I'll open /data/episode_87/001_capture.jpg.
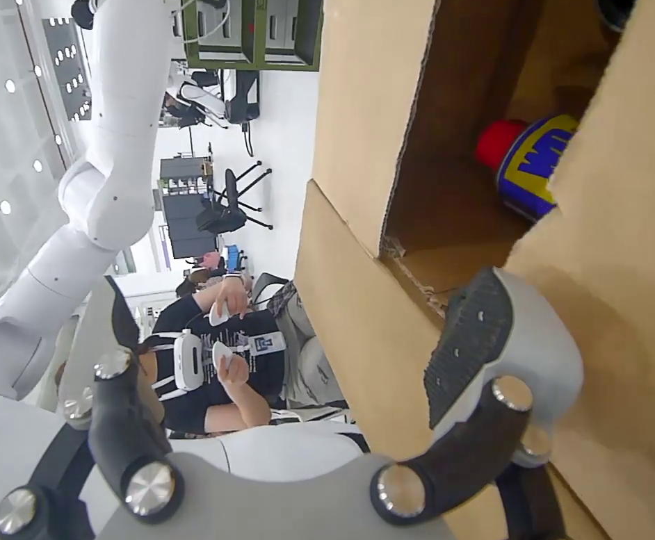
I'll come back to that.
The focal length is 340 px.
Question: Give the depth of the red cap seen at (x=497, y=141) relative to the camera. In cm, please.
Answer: 23 centimeters

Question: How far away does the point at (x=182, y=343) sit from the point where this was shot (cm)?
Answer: 94 centimeters

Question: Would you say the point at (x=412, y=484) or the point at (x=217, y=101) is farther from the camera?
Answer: the point at (x=217, y=101)

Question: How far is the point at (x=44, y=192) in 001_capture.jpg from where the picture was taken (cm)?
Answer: 506 centimeters

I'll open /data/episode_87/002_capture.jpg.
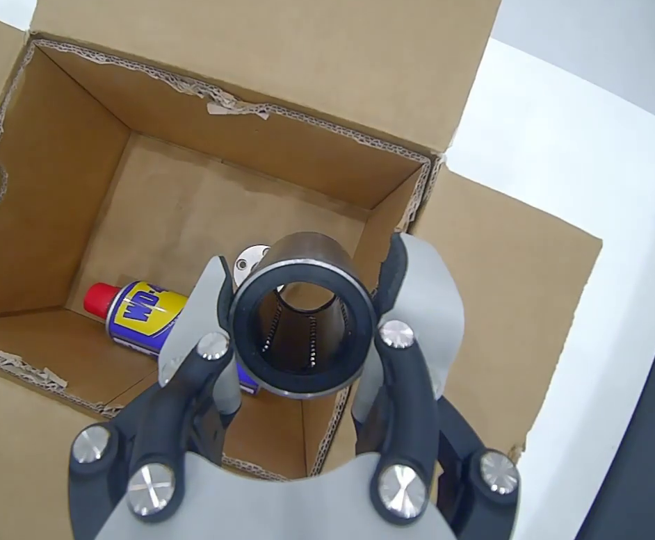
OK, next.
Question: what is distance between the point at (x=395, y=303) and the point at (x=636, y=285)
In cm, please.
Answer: 46 centimeters

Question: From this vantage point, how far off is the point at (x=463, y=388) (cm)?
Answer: 23 centimeters

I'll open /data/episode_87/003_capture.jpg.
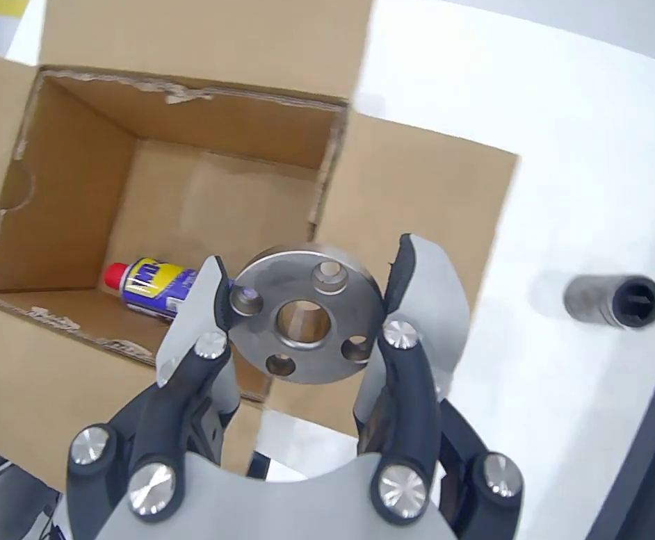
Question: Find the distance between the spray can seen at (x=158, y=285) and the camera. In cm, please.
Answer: 35 centimeters

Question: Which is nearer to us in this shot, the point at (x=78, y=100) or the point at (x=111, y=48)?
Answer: the point at (x=111, y=48)

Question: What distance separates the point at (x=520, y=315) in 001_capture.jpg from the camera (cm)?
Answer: 8 centimeters

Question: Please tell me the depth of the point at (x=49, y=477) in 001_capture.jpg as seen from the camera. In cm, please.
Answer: 6 centimeters

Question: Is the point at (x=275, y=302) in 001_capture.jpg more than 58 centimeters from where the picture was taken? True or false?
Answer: true

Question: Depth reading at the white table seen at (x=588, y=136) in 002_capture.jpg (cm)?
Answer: 41 centimeters

